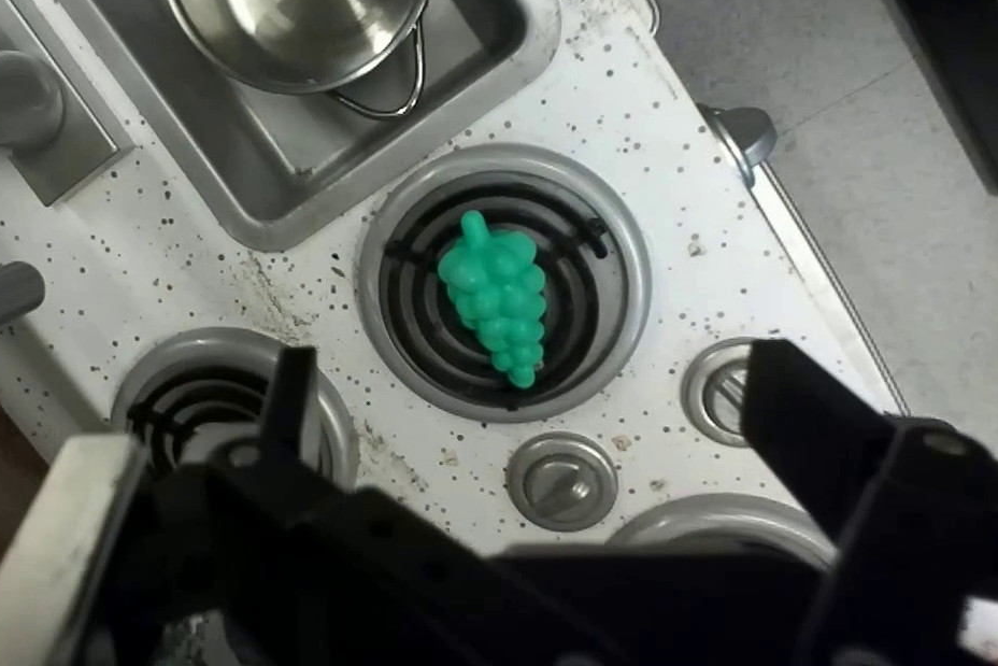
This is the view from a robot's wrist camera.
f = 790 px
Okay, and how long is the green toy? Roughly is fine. Around 8 centimetres.
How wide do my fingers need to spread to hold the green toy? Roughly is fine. Around 4 centimetres.
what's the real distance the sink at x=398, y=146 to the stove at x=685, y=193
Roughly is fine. Around 13 centimetres.
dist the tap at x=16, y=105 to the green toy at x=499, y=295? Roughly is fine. Around 22 centimetres.
